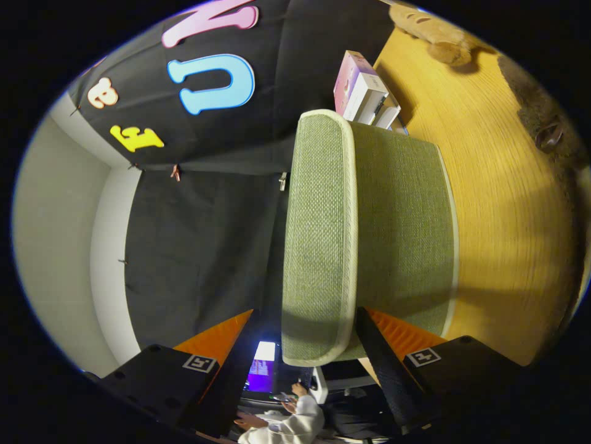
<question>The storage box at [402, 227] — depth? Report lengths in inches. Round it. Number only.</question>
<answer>6</answer>
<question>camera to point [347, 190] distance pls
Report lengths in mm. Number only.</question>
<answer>125</answer>
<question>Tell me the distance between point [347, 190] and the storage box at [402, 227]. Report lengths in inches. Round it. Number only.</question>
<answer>3</answer>
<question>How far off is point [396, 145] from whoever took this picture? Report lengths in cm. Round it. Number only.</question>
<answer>17</answer>
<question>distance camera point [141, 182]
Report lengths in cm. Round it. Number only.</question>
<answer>114</answer>
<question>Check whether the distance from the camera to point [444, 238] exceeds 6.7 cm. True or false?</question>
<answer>True</answer>
